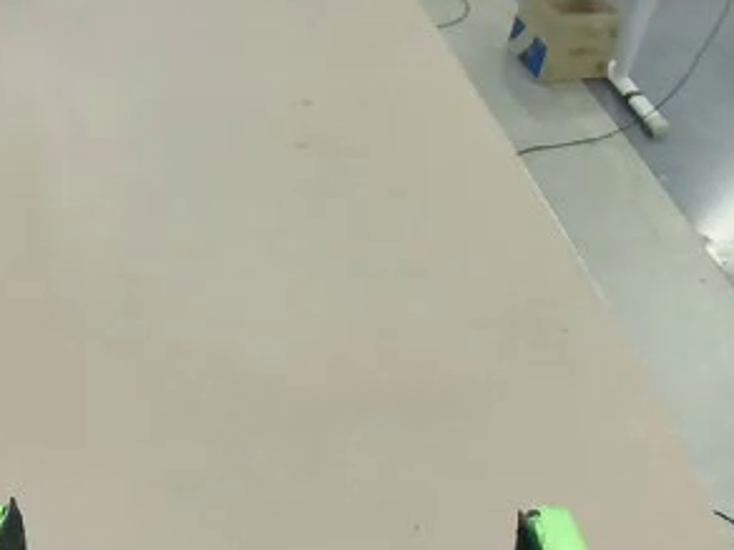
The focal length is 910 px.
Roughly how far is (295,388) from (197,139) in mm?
261

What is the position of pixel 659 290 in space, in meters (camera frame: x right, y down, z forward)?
(0.691, 0.034, 2.060)

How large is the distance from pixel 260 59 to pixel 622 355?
43.1 centimetres

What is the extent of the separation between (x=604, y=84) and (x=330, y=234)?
216.9cm

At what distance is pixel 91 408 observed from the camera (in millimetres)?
541

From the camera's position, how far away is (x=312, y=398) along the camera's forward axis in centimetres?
57.9

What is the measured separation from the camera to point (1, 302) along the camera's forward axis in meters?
0.584

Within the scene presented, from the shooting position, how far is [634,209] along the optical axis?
2258 mm

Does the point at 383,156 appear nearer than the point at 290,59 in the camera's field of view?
Yes

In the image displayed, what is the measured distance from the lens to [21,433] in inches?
20.40

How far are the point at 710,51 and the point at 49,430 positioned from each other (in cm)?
293.8

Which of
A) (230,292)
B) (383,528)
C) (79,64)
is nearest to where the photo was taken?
(383,528)

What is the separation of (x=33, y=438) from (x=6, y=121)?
32.2 cm

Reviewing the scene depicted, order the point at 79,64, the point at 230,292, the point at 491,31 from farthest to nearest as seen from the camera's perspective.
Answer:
the point at 491,31
the point at 79,64
the point at 230,292

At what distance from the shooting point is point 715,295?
2088mm

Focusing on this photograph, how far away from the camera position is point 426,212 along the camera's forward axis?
0.721 m

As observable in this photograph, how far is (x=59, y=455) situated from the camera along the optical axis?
51.3 cm

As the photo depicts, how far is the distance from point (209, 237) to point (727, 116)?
241.1cm

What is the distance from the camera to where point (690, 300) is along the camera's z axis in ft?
6.739

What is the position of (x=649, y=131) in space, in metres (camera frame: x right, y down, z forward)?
(0.823, -0.405, 2.513)

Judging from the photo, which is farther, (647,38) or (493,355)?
(647,38)

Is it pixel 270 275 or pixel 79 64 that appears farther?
pixel 79 64

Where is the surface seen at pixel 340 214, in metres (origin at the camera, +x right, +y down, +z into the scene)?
(-0.020, -0.047, 0.702)
